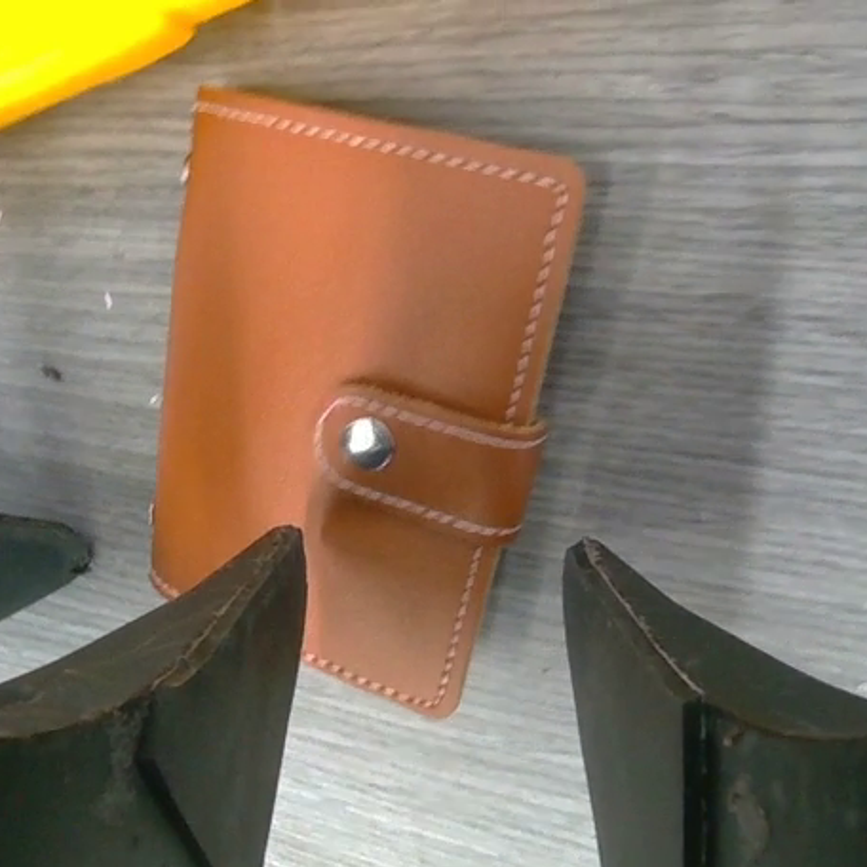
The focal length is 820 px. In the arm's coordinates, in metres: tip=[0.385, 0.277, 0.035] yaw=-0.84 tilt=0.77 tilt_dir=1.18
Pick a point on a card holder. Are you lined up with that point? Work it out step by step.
Card holder: at (375, 251)
Where the gripper would land if lowered vertically: (432, 552)
Offset right in the picture ≈ -0.010 m
Offset up in the picture ≈ 0.053 m
Picture right, in the arm's axes = (cos(yaw), sin(yaw)) = (cos(-0.84), sin(-0.84)) = (0.667, -0.745)
Picture up, in the arm's axes = (-sin(yaw), cos(yaw)) = (0.745, 0.667)
Move = offset right · picture right + offset up · picture up = -0.010 · (0.667, -0.745) + 0.053 · (0.745, 0.667) = (0.033, 0.043) m
Target = tip + move = (0.385, 0.277) + (0.033, 0.043) = (0.418, 0.320) m
Length of the move = √(0.033² + 0.043²) = 0.054 m
Lined up (within 0.02 m)? 0.054 ≥ 0.02, so no
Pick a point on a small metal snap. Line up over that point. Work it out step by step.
Small metal snap: at (369, 442)
Where the gripper would land if lowered vertically: (432, 552)
Offset right in the picture ≈ -0.010 m
Offset up in the picture ≈ 0.021 m
Picture right, in the arm's axes = (cos(yaw), sin(yaw)) = (cos(-0.84), sin(-0.84)) = (0.667, -0.745)
Picture up, in the arm's axes = (-sin(yaw), cos(yaw)) = (0.745, 0.667)
Move = offset right · picture right + offset up · picture up = -0.010 · (0.667, -0.745) + 0.021 · (0.745, 0.667) = (0.009, 0.021) m
Target = tip + move = (0.385, 0.277) + (0.009, 0.021) = (0.394, 0.298) m
Length of the move = √(0.009² + 0.021²) = 0.023 m
Lined up to begin with (within 0.02 m)? 0.023 ≥ 0.02, so no
